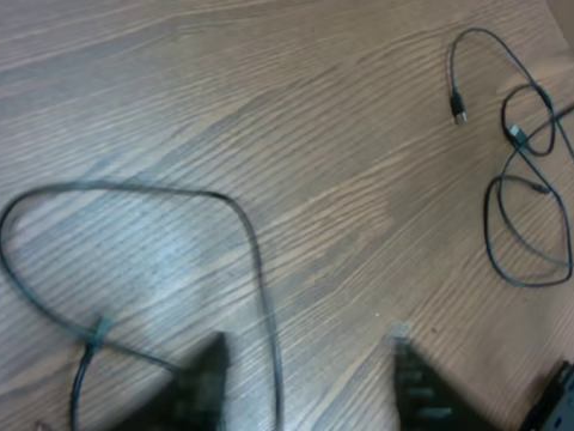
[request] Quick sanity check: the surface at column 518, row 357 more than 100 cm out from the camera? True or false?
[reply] False.
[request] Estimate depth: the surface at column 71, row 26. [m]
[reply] 0.350
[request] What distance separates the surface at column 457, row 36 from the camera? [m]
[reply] 0.545
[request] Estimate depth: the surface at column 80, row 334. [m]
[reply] 0.307
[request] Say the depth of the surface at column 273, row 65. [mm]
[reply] 418
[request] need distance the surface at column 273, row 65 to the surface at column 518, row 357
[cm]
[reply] 46.4
